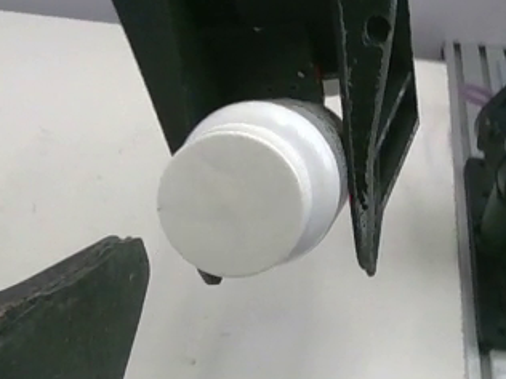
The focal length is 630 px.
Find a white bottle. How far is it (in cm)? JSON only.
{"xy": [253, 189], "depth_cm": 16.2}
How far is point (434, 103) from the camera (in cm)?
65.0
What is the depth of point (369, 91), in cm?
20.4
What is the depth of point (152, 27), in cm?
20.9
